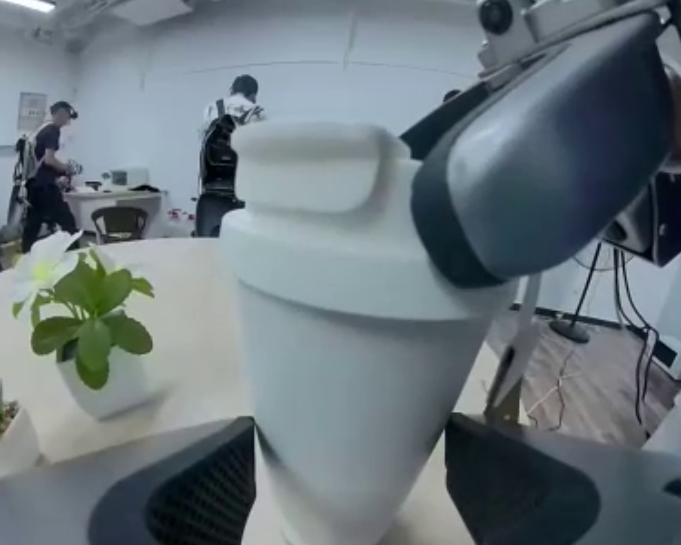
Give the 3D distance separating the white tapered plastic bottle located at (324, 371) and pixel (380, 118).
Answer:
284 centimetres
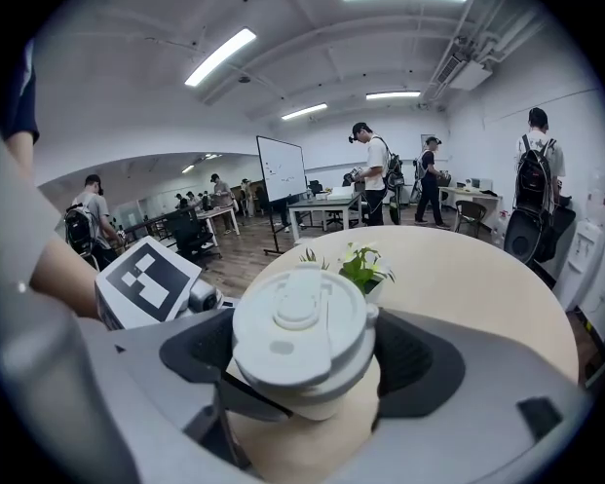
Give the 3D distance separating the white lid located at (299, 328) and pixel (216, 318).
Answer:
5 centimetres
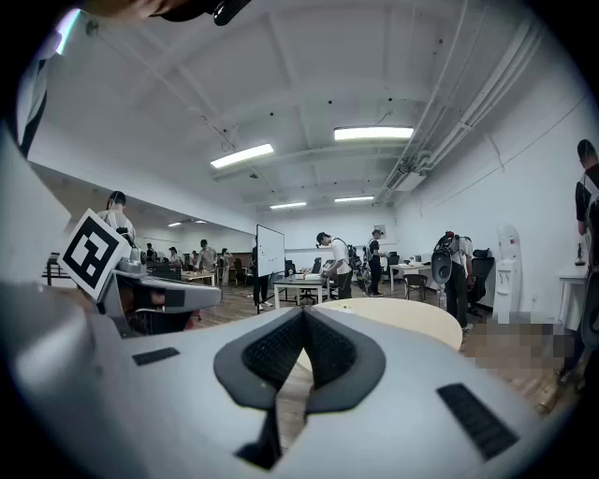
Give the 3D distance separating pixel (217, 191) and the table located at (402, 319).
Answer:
477 centimetres
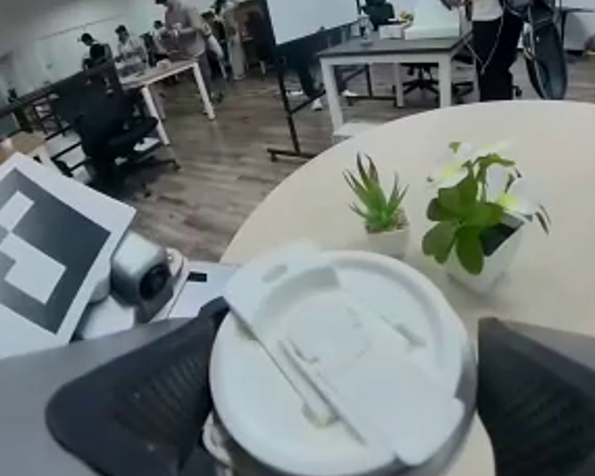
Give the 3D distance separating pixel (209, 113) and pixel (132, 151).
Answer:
120 centimetres
